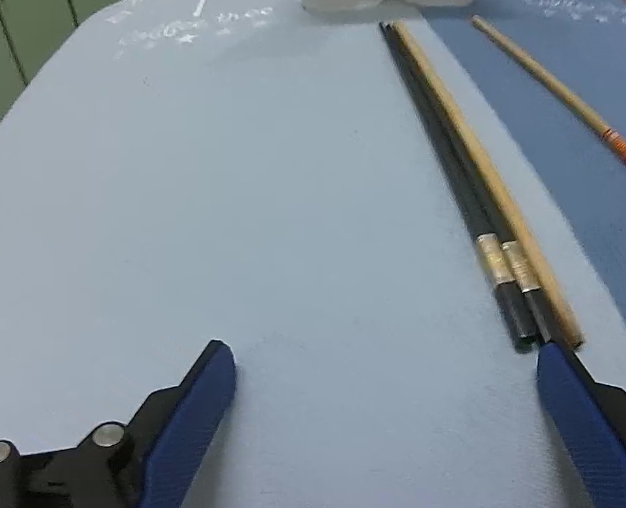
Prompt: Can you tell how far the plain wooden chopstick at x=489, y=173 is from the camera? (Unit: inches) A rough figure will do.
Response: 6 inches

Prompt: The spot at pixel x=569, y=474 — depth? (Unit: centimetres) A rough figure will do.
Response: 9 centimetres

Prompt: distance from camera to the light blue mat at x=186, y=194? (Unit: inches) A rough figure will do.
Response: 7 inches

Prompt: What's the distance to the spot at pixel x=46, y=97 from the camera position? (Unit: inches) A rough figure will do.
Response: 10 inches

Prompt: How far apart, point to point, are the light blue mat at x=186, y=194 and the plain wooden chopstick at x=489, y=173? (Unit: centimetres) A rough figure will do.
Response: 12 centimetres

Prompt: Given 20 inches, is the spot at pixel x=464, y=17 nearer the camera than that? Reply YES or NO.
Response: YES

